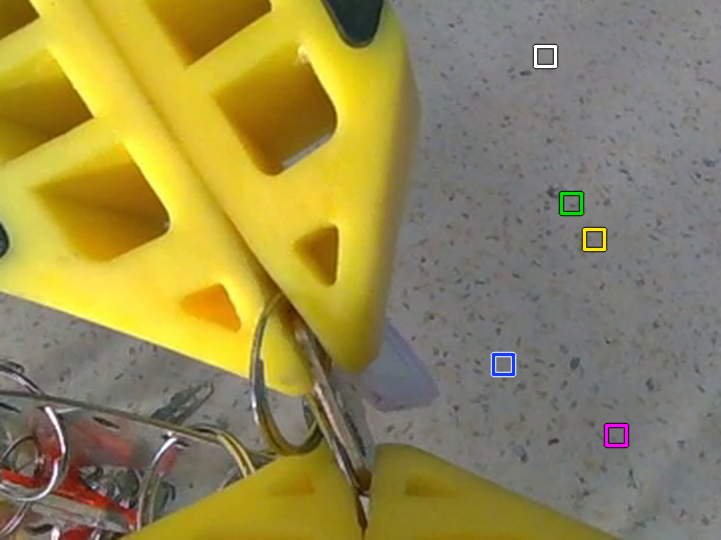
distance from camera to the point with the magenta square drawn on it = 25.9 centimeters
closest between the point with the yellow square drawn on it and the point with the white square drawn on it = the point with the yellow square drawn on it
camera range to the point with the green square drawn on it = 30.4 centimeters
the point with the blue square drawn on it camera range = 26.8 centimeters
